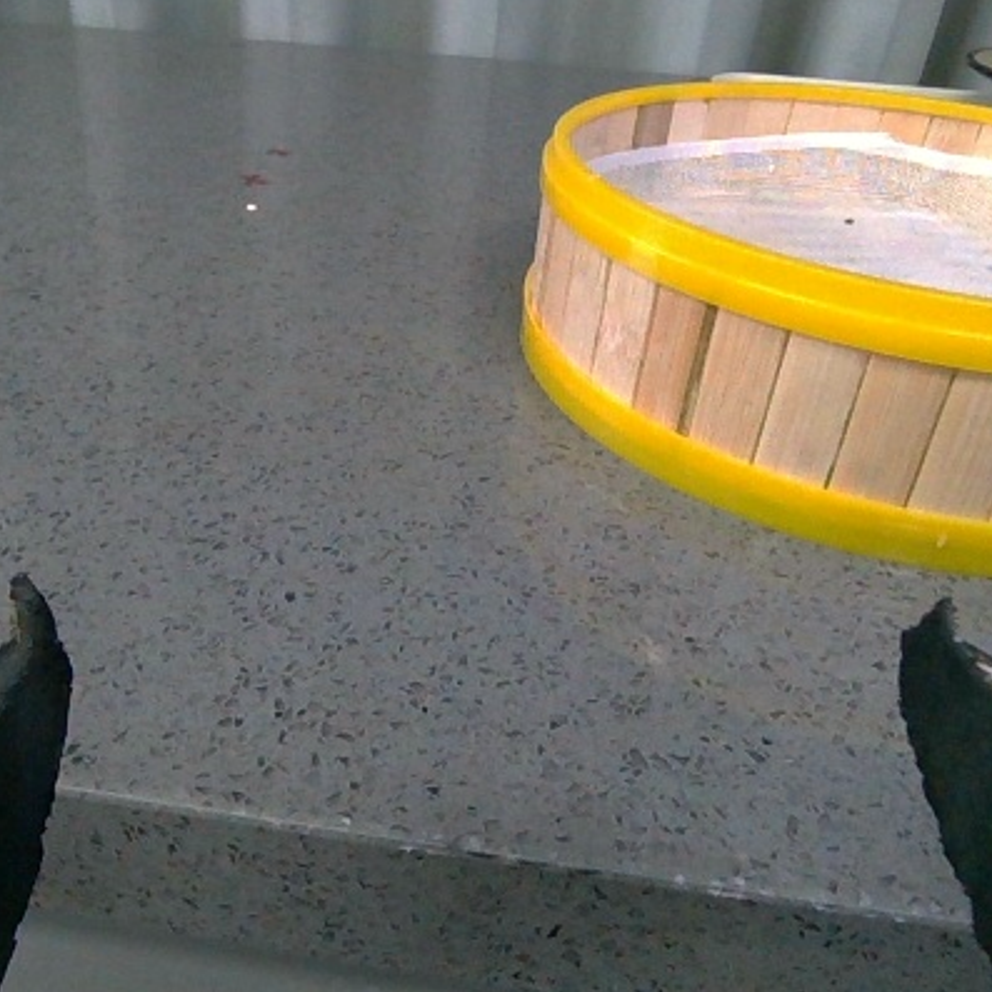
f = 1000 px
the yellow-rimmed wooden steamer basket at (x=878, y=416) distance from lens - 224 millimetres
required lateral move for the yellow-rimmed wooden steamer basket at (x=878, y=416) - Right
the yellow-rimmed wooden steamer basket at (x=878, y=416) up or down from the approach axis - Down
